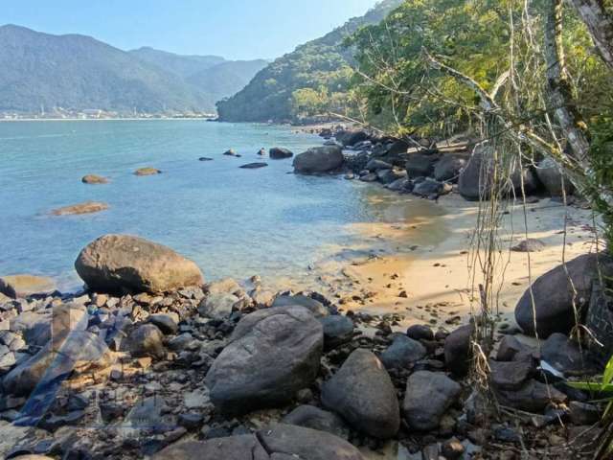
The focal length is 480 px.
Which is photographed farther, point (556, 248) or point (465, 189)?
point (465, 189)

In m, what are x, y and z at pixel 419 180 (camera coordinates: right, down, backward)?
(4.33, -1.90, -18.62)

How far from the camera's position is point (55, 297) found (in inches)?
362

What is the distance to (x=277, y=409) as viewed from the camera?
14.9 feet

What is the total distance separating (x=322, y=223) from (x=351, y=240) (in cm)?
228

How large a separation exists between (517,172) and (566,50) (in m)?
8.40

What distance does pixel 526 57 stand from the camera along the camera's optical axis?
3398 millimetres

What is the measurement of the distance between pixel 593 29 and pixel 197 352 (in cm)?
519

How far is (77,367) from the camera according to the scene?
18.4ft

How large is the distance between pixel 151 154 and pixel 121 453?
3927 centimetres

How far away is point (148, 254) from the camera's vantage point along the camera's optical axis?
9.07 meters

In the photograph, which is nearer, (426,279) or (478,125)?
(478,125)

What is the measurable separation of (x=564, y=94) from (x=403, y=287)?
16.9ft

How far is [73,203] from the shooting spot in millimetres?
19219

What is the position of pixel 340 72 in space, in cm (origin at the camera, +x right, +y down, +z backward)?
(533, -2470, -7581)

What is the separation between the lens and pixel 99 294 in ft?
28.8

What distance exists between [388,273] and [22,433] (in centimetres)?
643

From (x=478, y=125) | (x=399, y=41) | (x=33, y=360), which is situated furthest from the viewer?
(x=399, y=41)

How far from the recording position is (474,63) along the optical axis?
8227 millimetres

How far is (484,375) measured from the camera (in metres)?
2.95

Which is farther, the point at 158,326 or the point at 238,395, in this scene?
the point at 158,326

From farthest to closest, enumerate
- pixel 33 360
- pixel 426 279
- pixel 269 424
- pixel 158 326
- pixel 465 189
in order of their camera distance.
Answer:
pixel 465 189 > pixel 426 279 > pixel 158 326 > pixel 33 360 > pixel 269 424

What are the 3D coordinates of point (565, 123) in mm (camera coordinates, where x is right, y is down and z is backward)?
(1840, -758, -3434)
